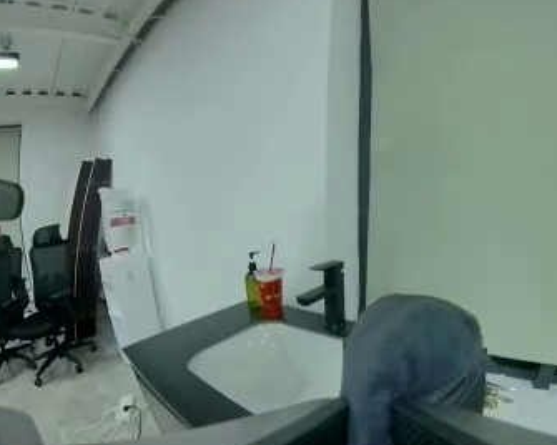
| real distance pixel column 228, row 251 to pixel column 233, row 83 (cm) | 72.3 |
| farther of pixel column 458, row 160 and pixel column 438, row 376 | pixel column 458, row 160 |
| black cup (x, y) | Not in view |
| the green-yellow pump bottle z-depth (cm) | 79.2 |
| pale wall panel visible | Yes |
